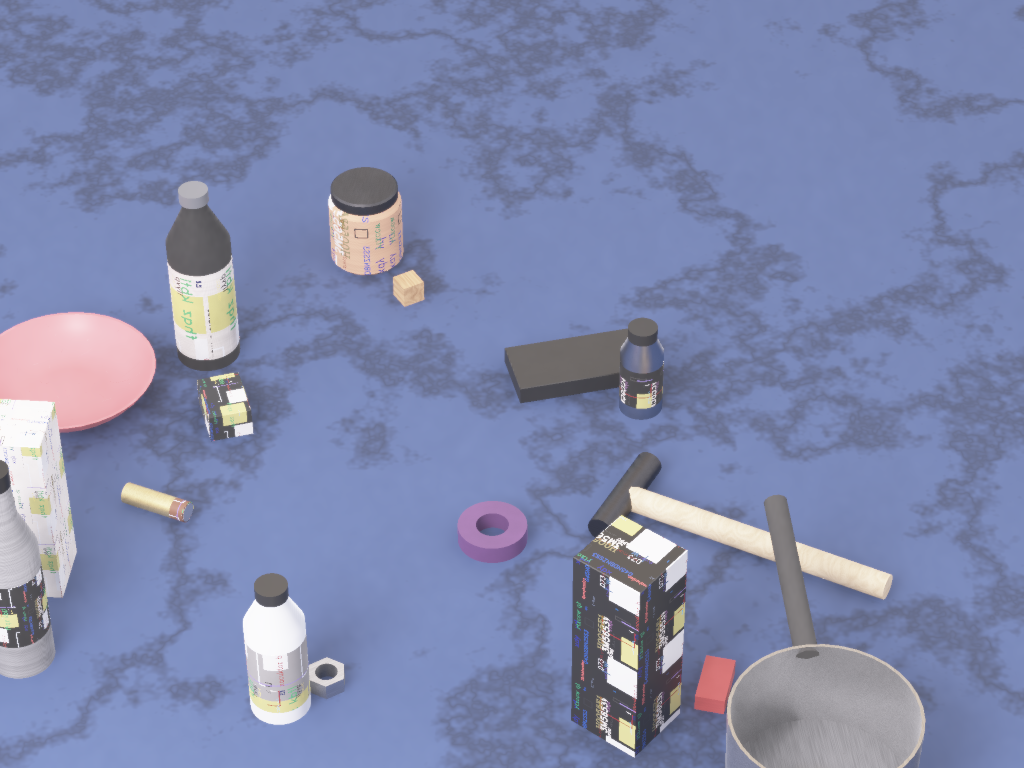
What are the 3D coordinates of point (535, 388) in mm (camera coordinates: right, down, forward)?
(24, 5, 2838)

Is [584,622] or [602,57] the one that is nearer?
[584,622]

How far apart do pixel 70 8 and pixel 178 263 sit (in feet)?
2.417

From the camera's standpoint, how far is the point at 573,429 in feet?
9.238

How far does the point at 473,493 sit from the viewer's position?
2743 millimetres

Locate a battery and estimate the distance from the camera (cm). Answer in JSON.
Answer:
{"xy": [157, 502], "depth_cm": 270.9}

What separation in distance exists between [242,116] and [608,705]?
1064mm

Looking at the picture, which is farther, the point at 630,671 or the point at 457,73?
the point at 457,73

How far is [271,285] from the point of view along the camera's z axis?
2999 millimetres

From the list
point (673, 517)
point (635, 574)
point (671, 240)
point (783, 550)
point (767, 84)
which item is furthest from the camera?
point (767, 84)

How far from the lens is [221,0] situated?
343.6cm

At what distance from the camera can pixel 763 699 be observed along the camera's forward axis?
246.8cm

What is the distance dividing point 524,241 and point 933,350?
46.9 centimetres

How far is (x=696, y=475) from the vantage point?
2762mm

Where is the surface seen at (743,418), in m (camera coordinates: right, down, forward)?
(0.236, 0.035, 2.827)

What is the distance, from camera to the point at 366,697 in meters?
2.534

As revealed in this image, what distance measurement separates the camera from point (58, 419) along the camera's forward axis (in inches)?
111.26

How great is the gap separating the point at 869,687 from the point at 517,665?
0.329 metres
